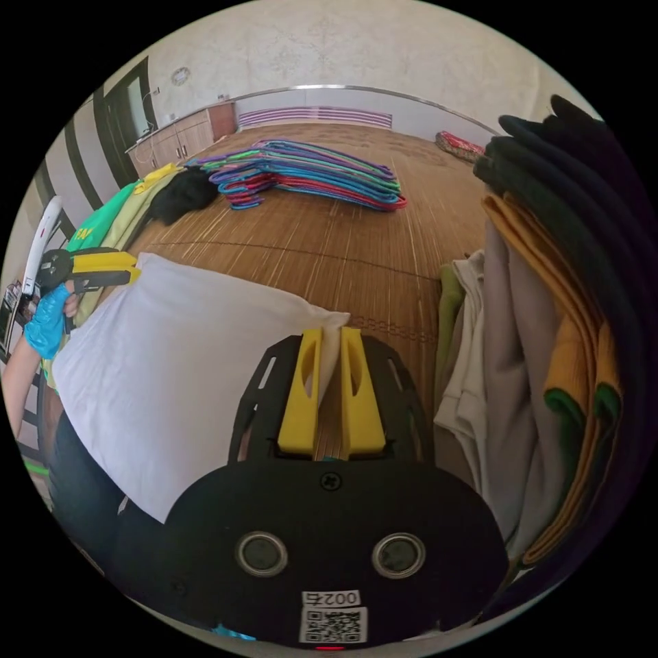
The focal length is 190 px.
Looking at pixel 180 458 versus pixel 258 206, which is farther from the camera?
pixel 258 206

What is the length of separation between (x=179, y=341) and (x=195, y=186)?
1.275ft

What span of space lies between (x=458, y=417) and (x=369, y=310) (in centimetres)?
15.8

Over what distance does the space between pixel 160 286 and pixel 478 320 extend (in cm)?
42.1

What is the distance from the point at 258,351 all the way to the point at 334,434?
0.374ft

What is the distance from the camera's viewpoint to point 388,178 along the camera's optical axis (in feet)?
0.757

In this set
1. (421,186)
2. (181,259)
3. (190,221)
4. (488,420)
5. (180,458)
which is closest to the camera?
(488,420)

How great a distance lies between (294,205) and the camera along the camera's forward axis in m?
0.339

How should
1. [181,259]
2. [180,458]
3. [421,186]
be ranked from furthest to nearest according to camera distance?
[421,186], [181,259], [180,458]

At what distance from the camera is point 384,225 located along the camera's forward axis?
324mm

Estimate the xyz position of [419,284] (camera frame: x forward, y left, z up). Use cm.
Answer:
(26.4, -13.1, 7.3)

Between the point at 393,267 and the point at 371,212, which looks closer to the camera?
the point at 393,267

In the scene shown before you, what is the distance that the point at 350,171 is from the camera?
0.802 ft

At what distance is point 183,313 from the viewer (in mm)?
208

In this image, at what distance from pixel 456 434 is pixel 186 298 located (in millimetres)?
348

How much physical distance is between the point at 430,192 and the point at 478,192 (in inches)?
13.96

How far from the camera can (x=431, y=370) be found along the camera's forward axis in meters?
0.209

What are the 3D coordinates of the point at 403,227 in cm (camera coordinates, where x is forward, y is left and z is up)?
(32.6, -14.1, 20.5)

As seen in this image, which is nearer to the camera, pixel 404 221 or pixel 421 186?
pixel 404 221

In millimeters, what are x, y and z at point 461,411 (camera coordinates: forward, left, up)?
(136, -113, -67)

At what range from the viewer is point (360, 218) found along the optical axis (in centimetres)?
32.8

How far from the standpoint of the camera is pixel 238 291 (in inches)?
8.86

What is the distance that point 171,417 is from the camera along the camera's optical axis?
0.507ft
